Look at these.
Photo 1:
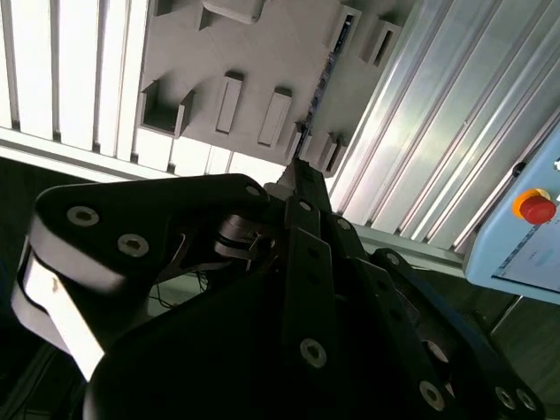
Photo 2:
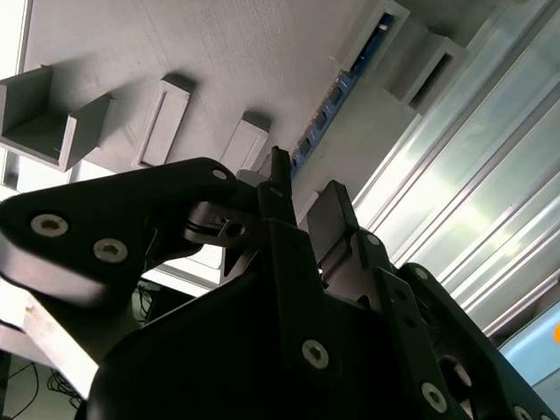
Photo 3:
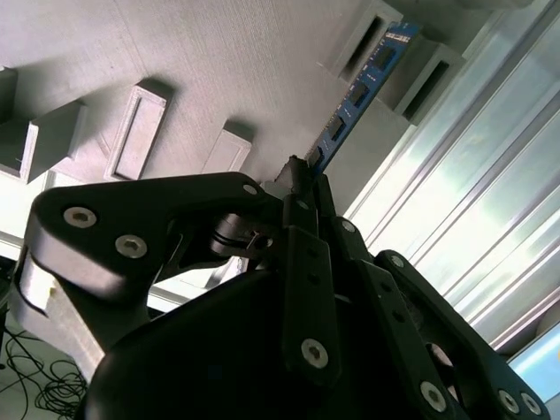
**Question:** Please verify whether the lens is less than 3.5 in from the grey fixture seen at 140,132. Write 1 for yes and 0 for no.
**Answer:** 0

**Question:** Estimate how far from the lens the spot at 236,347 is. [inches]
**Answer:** 2.7 in

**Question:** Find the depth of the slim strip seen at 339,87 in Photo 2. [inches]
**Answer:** 7.3 in

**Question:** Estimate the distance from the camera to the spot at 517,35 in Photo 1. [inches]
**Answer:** 12.2 in

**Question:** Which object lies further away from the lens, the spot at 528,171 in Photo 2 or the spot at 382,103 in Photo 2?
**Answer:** The spot at 528,171 in Photo 2

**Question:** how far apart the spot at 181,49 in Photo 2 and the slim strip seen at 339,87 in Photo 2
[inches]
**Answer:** 3.4 in

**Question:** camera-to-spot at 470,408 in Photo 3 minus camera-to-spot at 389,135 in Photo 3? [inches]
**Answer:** -4.3 in

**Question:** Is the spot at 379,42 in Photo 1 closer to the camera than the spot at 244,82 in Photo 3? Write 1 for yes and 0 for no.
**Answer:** 0

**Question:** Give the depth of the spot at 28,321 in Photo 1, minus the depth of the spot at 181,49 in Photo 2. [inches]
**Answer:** -3.8 in

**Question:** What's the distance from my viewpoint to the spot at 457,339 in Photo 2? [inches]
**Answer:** 4.0 in

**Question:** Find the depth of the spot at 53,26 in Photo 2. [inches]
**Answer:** 7.0 in

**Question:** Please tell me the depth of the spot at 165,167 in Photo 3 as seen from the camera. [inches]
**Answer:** 7.9 in

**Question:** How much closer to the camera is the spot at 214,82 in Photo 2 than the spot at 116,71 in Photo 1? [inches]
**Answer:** 5.2 in

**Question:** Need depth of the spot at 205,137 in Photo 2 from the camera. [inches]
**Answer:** 8.3 in

